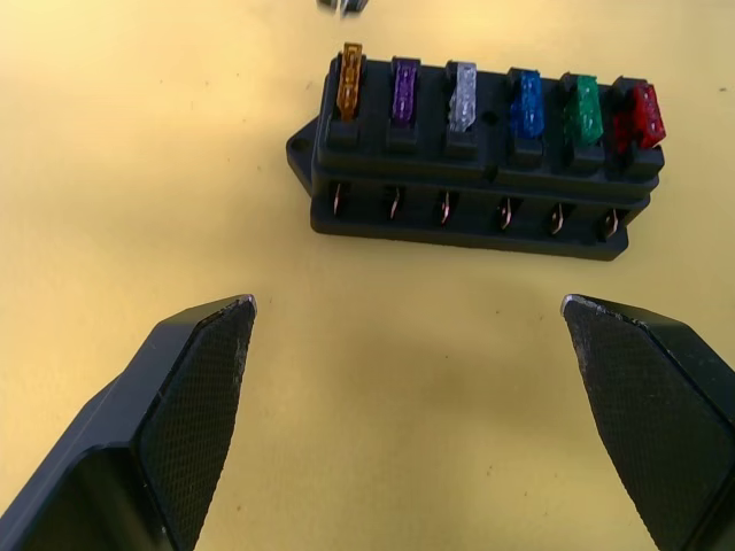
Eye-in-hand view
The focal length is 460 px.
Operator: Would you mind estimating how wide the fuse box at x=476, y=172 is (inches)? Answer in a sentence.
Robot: Side to side, the width of the fuse box at x=476, y=172 is about 1.9 inches.
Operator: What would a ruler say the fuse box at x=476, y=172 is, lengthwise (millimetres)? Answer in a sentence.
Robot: The span of the fuse box at x=476, y=172 along its longest direction is 99 millimetres.
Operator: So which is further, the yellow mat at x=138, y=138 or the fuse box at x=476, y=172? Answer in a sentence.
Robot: Of the yellow mat at x=138, y=138 and the fuse box at x=476, y=172, the more distant from the viewpoint is the yellow mat.
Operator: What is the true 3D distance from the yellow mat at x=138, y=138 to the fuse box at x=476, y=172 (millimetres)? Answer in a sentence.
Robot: The direct distance between the yellow mat at x=138, y=138 and the fuse box at x=476, y=172 works out to 106 millimetres.
